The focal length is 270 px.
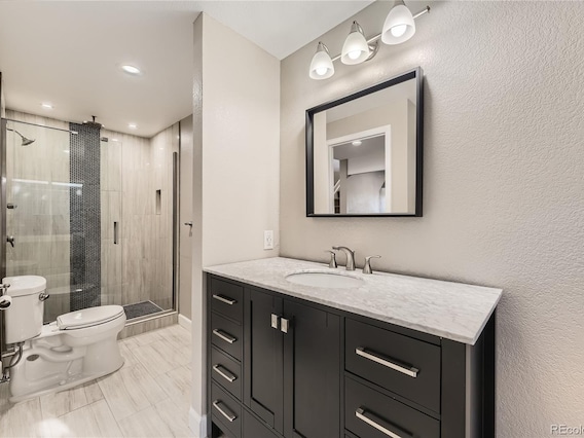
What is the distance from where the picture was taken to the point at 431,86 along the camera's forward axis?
1.31 m

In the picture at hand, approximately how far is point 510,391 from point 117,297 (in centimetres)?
364

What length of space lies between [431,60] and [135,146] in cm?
369

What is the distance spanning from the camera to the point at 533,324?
1.04 m

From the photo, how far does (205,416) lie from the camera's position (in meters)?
1.52

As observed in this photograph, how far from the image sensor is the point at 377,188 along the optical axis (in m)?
1.48

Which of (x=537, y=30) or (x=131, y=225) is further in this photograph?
(x=131, y=225)

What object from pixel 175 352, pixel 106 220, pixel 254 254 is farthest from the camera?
pixel 106 220

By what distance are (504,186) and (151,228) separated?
375 cm

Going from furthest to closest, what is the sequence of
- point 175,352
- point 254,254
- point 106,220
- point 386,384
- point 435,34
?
1. point 106,220
2. point 175,352
3. point 254,254
4. point 435,34
5. point 386,384

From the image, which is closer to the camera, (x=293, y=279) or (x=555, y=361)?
(x=555, y=361)

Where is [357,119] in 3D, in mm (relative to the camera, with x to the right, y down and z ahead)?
(375, -574, 1566)

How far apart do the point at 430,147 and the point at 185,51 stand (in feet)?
5.79

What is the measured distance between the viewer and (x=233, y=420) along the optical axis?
1334 mm

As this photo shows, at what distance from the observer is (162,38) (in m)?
1.76

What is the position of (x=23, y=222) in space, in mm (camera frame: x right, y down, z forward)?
(-2574, 34, 2533)

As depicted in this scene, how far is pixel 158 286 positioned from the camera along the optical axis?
350 cm

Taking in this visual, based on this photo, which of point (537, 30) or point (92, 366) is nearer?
point (537, 30)

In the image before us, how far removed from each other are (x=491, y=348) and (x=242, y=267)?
1.19 meters

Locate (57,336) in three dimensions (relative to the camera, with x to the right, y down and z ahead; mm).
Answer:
(-1833, 917, 2069)

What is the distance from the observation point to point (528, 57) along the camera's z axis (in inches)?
41.6

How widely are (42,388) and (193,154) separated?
2007 mm

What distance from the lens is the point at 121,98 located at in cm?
256
